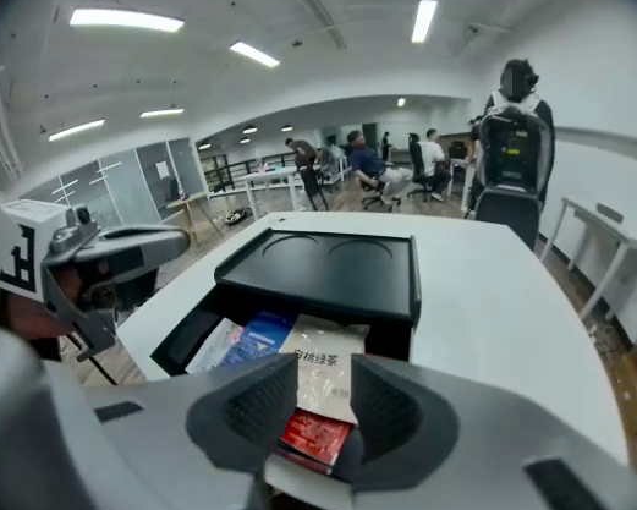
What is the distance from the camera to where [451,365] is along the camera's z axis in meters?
0.15

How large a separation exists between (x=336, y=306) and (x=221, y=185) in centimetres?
614.7

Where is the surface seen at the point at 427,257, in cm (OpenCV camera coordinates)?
(20.6, 0.3, 31.7)

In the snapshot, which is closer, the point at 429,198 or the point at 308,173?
the point at 308,173

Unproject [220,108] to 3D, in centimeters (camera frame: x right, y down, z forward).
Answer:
(-253.8, -378.9, 376.9)

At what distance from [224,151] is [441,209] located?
5.93 metres

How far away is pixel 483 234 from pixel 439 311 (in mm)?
315

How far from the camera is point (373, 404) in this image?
0.08 meters

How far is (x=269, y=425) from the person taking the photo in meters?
0.07

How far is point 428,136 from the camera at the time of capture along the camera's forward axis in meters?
2.67

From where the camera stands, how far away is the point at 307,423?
118 millimetres

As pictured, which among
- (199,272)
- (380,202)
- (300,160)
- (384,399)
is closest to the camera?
(384,399)

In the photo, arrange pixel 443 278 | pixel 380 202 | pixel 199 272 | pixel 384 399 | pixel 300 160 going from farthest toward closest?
pixel 380 202 > pixel 300 160 > pixel 199 272 > pixel 443 278 > pixel 384 399

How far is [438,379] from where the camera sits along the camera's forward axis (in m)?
0.06

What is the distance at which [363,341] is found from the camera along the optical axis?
0.534 feet

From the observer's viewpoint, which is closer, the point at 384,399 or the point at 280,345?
the point at 384,399

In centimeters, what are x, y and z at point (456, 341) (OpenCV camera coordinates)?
(16.2, 10.1, 17.1)

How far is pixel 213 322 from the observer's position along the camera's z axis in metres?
0.22

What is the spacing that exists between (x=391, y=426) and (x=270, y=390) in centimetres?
6.0

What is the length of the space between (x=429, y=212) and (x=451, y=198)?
1.06 meters

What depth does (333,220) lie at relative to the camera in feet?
1.72

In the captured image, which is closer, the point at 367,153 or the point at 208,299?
the point at 208,299

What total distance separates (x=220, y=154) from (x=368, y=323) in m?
6.49
